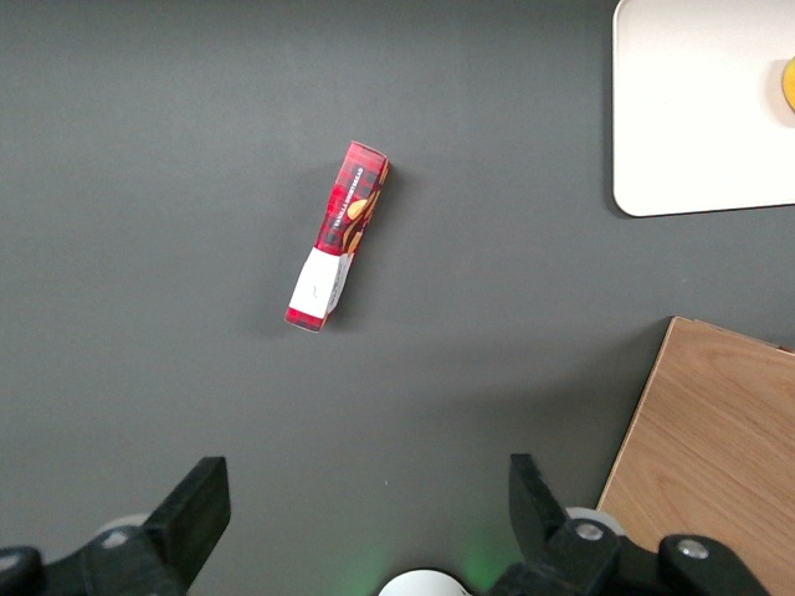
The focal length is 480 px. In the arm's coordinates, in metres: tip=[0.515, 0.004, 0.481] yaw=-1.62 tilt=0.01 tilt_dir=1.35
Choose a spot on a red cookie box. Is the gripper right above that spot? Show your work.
Red cookie box: pixel (337, 236)
Spot straight below the gripper: (393, 284)
Gap right in the image ≈ -0.060 m
Gap up in the image ≈ 0.066 m
Image right, in the arm's axes = (cos(yaw), sin(yaw)) = (cos(-1.62), sin(-1.62)) = (-0.049, -0.999)
Image up, in the arm's axes = (-sin(yaw), cos(yaw)) = (0.999, -0.049)
Move = gap right × image right + gap up × image up = -0.060 × (-0.049, -0.999) + 0.066 × (0.999, -0.049) = (0.069, 0.057) m
Goal = tip + move = (0.515, 0.004) + (0.069, 0.057) = (0.584, 0.061) m
Distance to move = √(0.069² + 0.057²) = 0.089 m
Lined up (within 0.02 m)? 0.089 ≥ 0.02, so no
